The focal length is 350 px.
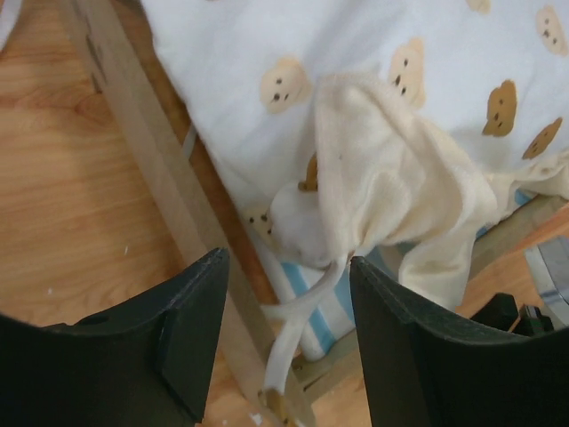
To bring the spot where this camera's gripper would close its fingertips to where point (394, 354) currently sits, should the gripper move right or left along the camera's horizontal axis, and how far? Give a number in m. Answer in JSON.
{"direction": "right", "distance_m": 0.026}

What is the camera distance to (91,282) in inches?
11.47

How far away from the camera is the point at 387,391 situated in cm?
8.9

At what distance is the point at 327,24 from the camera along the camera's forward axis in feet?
0.65

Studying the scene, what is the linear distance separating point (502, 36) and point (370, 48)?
0.11 meters

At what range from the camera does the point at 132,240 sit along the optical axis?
31.1 centimetres

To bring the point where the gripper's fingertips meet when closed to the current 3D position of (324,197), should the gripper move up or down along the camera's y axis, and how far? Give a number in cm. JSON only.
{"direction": "up", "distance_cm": 2.8}

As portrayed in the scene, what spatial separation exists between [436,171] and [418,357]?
129 mm

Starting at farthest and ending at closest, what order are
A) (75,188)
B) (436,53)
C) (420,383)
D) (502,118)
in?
(75,188) → (502,118) → (436,53) → (420,383)

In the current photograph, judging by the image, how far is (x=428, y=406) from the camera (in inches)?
2.62

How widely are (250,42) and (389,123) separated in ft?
0.32

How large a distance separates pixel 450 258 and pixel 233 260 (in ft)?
0.47

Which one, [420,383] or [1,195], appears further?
[1,195]

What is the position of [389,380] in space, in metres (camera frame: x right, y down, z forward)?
(0.025, 0.041, 0.087)

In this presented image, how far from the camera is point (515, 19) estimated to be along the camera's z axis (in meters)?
0.23

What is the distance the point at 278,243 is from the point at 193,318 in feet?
0.43

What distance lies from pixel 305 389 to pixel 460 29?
24.5 cm

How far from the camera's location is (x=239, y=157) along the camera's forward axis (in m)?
0.21

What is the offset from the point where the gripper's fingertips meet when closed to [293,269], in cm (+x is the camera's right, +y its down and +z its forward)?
(0.3, 1.9, 9.7)

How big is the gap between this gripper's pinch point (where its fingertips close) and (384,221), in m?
0.06

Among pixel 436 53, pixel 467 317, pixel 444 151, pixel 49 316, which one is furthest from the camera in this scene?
pixel 467 317

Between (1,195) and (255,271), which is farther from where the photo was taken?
(1,195)

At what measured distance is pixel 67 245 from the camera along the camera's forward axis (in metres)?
0.29

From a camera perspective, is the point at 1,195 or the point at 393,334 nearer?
the point at 393,334

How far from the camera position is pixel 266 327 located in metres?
0.19

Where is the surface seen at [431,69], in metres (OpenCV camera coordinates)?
(0.084, -0.087, 0.205)

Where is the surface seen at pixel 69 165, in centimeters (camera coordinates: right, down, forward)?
(-19.6, -4.5, 30.6)
